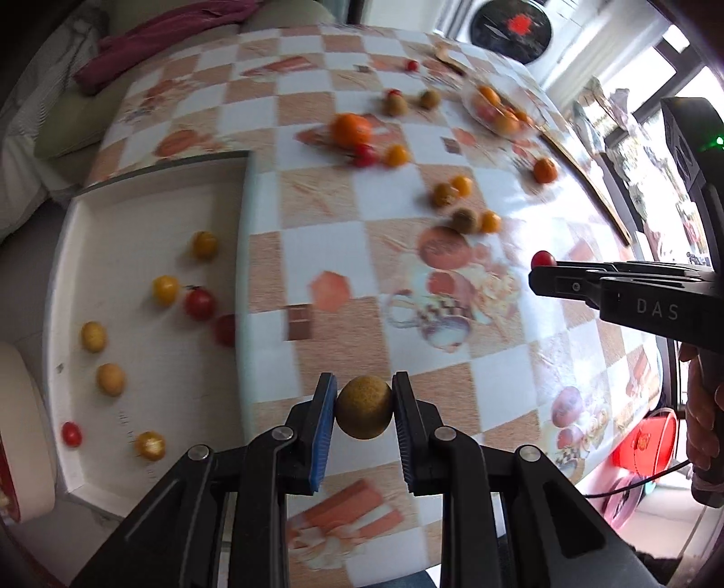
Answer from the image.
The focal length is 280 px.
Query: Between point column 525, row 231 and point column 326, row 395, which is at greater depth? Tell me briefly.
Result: Point column 525, row 231 sits farther back.
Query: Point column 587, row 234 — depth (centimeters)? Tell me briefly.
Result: Its depth is about 27.9 centimeters.
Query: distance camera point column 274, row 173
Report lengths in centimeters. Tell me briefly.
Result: Depth: 21.9 centimeters.
